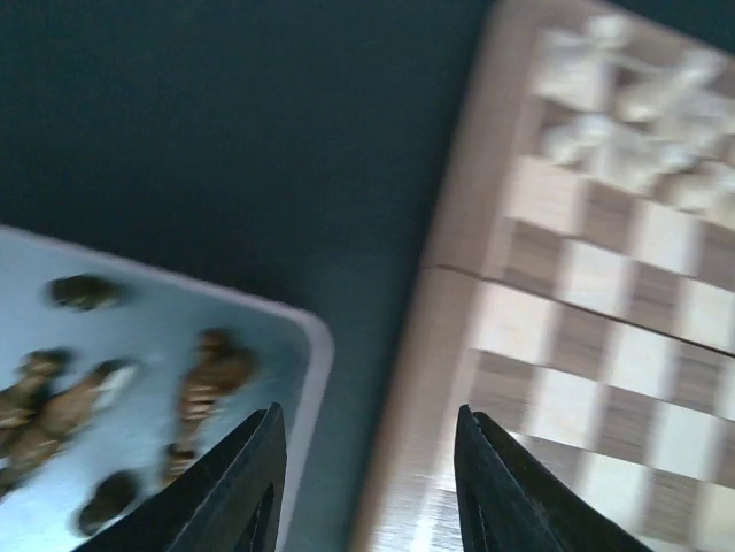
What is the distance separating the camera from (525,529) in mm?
55

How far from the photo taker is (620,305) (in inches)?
7.86

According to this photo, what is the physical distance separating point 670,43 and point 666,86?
5.1 cm

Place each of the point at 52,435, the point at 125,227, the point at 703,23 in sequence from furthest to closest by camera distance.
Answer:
1. the point at 703,23
2. the point at 125,227
3. the point at 52,435

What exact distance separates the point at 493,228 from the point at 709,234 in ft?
0.356

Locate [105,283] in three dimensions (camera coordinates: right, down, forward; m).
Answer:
(-0.110, 0.002, 0.186)

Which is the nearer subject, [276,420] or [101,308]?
[276,420]

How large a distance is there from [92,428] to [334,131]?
0.538 feet

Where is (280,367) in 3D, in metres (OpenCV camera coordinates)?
(-0.039, 0.038, 0.197)

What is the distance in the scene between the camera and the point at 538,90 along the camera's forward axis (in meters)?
0.200

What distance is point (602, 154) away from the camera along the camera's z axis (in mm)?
203

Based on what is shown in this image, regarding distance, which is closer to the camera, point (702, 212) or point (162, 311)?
point (162, 311)

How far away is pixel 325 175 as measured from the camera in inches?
8.15

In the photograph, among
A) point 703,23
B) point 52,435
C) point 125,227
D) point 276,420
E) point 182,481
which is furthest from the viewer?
point 703,23

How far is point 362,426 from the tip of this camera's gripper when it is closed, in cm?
11.2

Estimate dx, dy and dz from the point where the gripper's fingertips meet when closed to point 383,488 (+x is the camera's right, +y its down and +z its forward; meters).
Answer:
(0.005, 0.050, 0.084)

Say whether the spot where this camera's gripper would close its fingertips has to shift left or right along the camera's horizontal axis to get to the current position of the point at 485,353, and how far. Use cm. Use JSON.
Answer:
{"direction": "right", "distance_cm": 4.8}

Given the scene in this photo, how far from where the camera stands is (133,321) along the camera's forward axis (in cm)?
18.8

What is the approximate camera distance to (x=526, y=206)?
195 mm

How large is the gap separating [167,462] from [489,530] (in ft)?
0.498

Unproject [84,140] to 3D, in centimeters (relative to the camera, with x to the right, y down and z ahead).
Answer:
(-12.2, -5.9, 19.1)

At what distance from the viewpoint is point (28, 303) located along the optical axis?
182mm

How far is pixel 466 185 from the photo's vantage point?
19.2 centimetres

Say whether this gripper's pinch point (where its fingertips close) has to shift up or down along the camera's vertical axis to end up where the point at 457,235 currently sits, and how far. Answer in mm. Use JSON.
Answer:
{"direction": "up", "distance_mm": 51}

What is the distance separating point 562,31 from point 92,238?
0.745 feet

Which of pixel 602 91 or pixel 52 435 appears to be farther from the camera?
pixel 602 91

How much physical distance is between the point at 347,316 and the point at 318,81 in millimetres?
110
